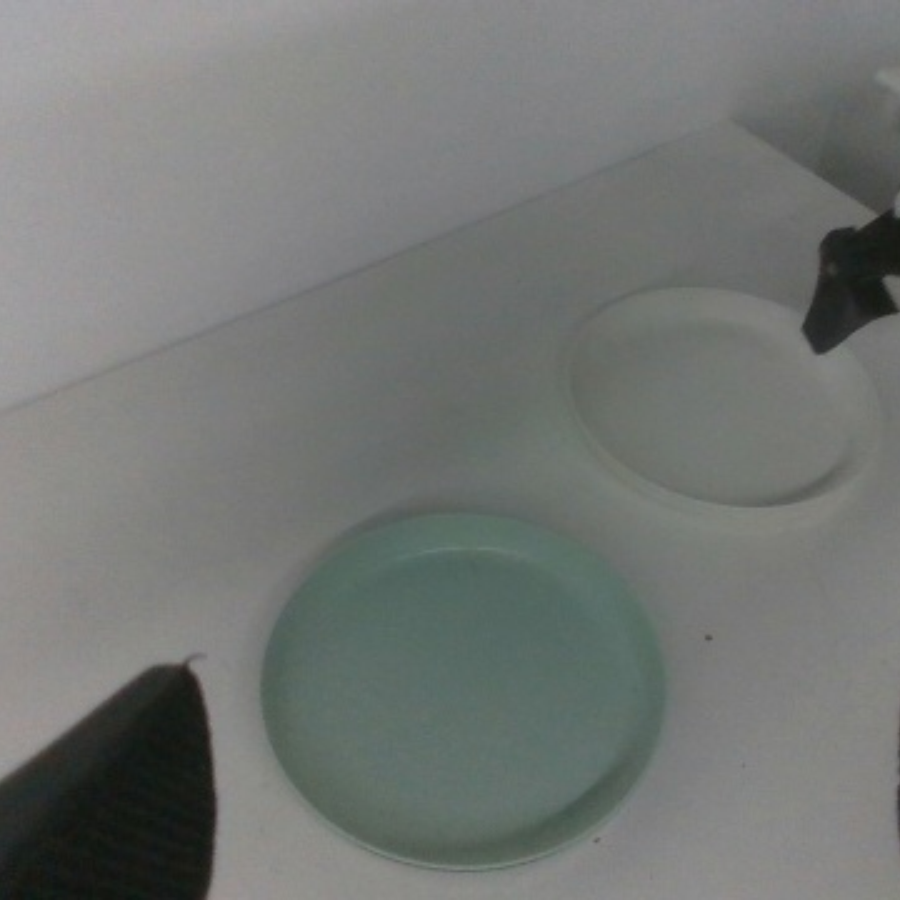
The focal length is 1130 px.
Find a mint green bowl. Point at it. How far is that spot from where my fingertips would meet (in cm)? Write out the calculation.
Where the fingertips would meet: at (565, 727), depth ≈ 11.9 cm
Mint green bowl: at (463, 661), depth ≈ 55.3 cm
Ahead = object depth - fingertip depth = 55.3 - 11.9 = 43.4 cm
Right of the fingertips ≈ -3.6 cm
Down from the fingertips ≈ 7.2 cm
Distance = √(ahead² + right² + down²) = √(43.4² + (-3.6)² + 7.2²) = 44.1 cm
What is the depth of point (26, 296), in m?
0.604
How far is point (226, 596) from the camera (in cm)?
57.3
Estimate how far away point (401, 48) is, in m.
0.658
